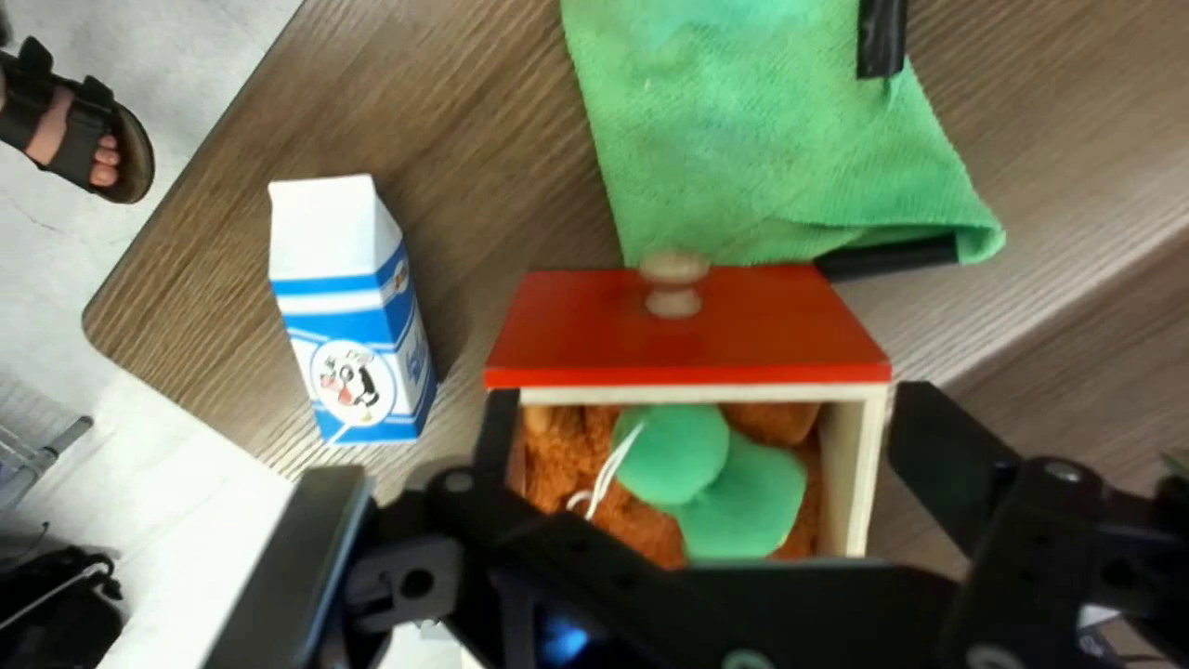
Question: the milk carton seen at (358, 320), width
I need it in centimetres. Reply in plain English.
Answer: The estimated width of the milk carton seen at (358, 320) is 4.8 centimetres.

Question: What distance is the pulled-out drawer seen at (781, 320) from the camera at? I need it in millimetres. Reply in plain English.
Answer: The z-distance from the camera to the pulled-out drawer seen at (781, 320) is 217 millimetres.

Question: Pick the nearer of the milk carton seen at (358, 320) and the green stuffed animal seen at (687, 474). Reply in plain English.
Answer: Looking at the milk carton seen at (358, 320) and the green stuffed animal seen at (687, 474), what sits nearer the lens is the green stuffed animal.

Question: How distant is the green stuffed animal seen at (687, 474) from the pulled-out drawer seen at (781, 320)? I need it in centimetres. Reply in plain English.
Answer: A string stretched from the pulled-out drawer seen at (781, 320) to the green stuffed animal seen at (687, 474) would measure 5.7 centimetres.

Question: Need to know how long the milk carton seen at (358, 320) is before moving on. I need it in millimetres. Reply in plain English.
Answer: The maximum extent of the milk carton seen at (358, 320) is roughly 104 millimetres.

